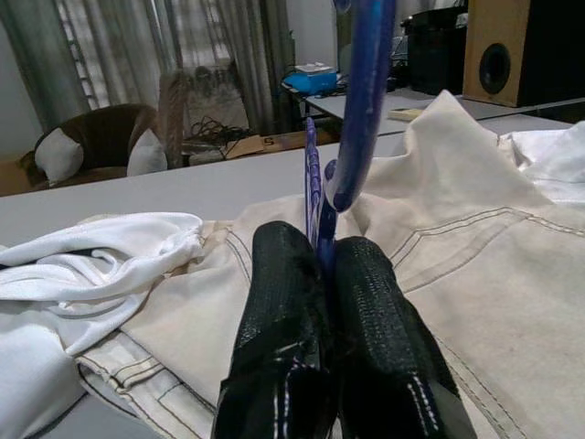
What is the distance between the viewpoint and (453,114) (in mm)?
303

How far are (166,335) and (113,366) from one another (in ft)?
0.098

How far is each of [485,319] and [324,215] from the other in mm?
153

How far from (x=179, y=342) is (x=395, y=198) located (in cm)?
18.4

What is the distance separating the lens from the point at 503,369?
0.543 ft

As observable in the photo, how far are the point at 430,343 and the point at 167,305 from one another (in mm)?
198

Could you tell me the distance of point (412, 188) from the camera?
0.291m

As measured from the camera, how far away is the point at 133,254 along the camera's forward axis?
0.851ft

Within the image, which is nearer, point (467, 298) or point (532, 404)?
point (532, 404)

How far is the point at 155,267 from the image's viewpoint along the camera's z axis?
0.238m

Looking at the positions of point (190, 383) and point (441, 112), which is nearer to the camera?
point (190, 383)

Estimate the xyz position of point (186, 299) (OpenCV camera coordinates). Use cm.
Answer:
(-6.6, 5.2, 23.3)

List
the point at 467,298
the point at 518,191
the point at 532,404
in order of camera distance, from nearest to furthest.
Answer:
the point at 532,404 < the point at 467,298 < the point at 518,191

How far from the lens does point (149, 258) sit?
0.783 feet

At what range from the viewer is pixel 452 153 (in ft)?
0.972

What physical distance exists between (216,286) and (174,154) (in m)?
1.176

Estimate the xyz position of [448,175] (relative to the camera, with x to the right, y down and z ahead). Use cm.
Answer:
(12.4, -3.3, 29.3)

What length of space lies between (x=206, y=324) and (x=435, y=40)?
41.94 inches

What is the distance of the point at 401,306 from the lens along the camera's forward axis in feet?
0.217

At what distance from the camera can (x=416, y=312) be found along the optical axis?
0.069m

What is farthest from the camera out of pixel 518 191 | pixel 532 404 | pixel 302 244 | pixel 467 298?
pixel 518 191

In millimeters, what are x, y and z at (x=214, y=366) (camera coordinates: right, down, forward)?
(-39, 75, 187)

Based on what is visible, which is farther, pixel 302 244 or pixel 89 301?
pixel 89 301
